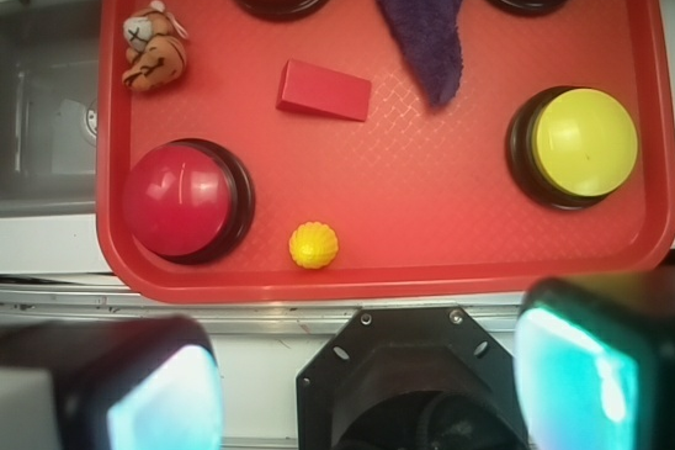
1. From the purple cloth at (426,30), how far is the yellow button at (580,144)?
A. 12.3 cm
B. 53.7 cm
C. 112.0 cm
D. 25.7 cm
A. 12.3 cm
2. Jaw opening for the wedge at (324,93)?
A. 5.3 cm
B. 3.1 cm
B. 3.1 cm
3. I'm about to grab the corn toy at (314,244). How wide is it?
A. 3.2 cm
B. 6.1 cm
A. 3.2 cm
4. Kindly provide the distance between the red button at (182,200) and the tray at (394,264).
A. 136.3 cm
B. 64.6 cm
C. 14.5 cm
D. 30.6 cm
C. 14.5 cm
